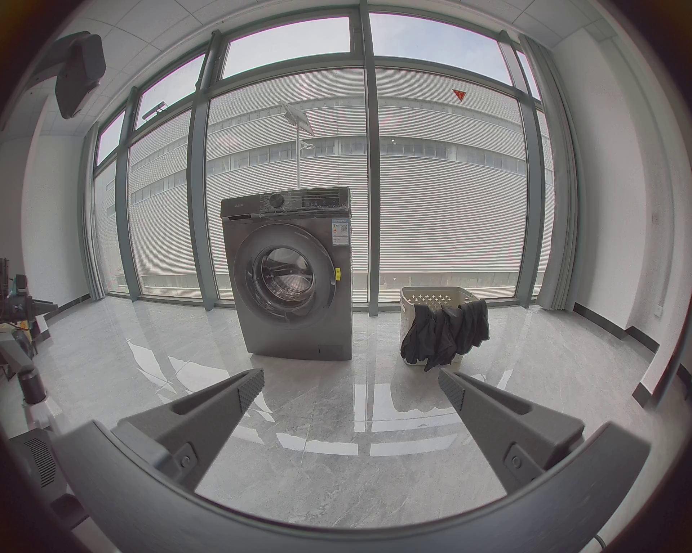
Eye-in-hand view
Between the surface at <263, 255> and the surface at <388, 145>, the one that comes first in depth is the surface at <263, 255>.
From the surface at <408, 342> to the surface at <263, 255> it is 73.7cm.
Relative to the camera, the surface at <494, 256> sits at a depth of 137.8cm.
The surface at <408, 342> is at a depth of 75.7cm.
